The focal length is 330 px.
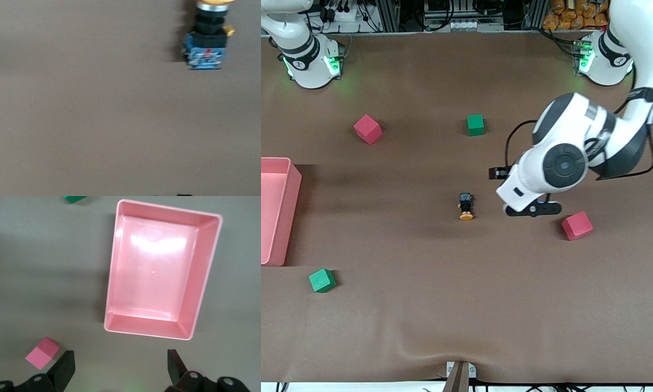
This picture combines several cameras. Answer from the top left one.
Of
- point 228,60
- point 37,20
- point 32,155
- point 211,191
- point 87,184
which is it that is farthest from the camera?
point 211,191

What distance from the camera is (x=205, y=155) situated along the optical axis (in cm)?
43.8

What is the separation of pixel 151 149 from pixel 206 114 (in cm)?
8.2

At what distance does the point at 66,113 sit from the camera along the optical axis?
37.5 centimetres

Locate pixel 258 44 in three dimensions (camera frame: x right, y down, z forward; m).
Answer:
(0.137, -0.058, 0.361)

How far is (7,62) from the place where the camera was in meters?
0.332

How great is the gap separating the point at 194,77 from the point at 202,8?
0.091m

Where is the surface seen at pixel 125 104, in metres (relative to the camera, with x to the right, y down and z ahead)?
(-0.007, 0.008, 0.380)

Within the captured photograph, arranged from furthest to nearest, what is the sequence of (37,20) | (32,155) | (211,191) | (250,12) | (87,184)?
(211,191) > (87,184) > (32,155) > (250,12) > (37,20)

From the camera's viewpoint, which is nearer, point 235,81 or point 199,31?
point 199,31

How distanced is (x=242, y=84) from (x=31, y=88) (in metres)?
0.241

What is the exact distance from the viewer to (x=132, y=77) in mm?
363

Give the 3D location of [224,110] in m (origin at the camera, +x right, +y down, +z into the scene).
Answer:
(0.112, 0.015, 0.403)

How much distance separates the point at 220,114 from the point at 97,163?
0.541ft

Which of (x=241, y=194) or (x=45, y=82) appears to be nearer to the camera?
(x=45, y=82)

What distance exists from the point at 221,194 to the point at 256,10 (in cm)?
26.9

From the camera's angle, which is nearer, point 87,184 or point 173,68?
point 173,68

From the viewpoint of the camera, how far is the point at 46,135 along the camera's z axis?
38.9cm

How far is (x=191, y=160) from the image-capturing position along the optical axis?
441mm

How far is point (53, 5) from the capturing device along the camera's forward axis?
307 millimetres

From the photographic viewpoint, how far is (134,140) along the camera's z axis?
0.410 m

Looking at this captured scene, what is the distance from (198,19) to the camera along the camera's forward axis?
0.314 m

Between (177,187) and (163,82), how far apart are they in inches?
6.77
